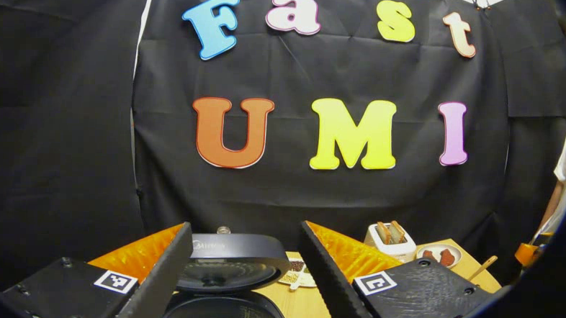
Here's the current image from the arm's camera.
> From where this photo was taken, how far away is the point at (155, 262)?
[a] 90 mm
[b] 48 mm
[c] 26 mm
a
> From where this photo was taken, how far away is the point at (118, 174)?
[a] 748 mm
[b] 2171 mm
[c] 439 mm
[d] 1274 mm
a
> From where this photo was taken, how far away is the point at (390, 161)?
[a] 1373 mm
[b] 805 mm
b
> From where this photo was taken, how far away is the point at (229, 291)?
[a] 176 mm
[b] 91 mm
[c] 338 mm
c
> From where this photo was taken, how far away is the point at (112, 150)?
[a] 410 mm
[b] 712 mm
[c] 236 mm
b
